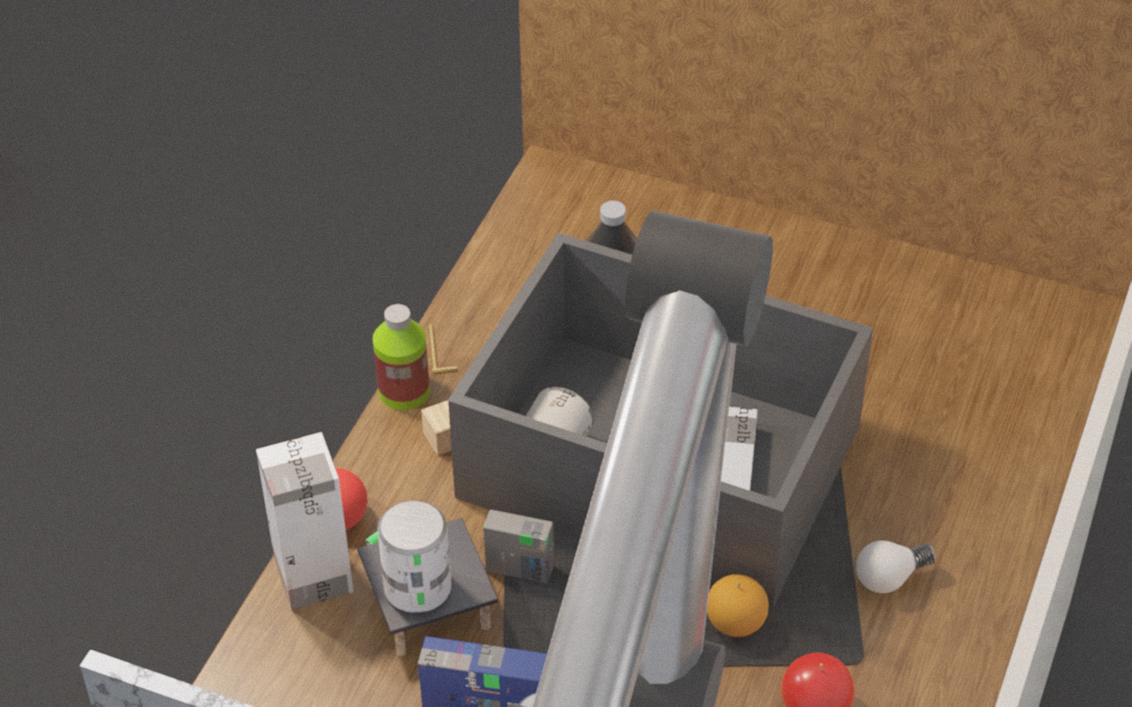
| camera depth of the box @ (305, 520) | 2.37 meters |
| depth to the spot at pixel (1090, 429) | 2.42 meters |
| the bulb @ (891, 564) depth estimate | 2.44 meters |
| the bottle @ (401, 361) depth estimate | 2.61 meters |
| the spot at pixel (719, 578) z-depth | 2.47 meters |
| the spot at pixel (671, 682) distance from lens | 2.20 meters |
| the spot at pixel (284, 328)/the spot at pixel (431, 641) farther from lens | the spot at pixel (284, 328) |
